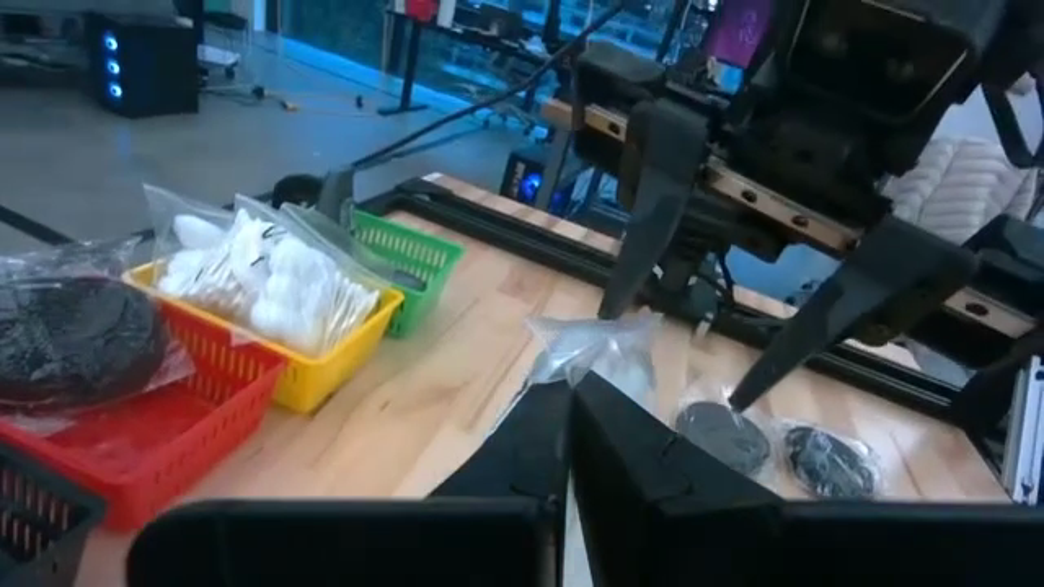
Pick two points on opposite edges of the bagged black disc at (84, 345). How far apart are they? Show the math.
Real size ≈ 7.4 cm
Edges: (84, 278), (84, 406)
Size in the image = 406 − 278 = 128 px
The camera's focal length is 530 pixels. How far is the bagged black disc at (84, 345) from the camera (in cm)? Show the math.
Distance = focal length × real size / size in the image = 530 × 7.4 / 128 = 30.6 cm
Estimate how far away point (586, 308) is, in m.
0.602
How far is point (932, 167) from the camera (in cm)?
227.4
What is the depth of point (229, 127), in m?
3.131
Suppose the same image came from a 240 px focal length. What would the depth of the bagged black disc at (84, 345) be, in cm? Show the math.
Distance = focal length × real size / size in the image = 240 × 7.4 / 128 = 13.9 cm
